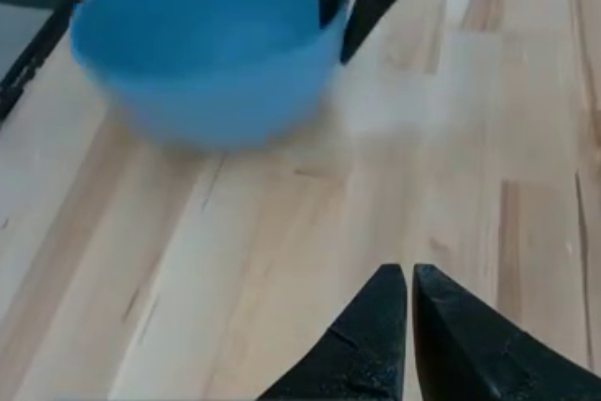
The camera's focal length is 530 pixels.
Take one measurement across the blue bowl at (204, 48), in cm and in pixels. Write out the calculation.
Real size ≈ 14.0 cm
Opposite edges: (72, 45), (339, 45)
Size in pixels = 339 − 72 = 267 px
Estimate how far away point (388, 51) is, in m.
0.372
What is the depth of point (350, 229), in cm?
29.3
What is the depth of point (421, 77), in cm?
35.7
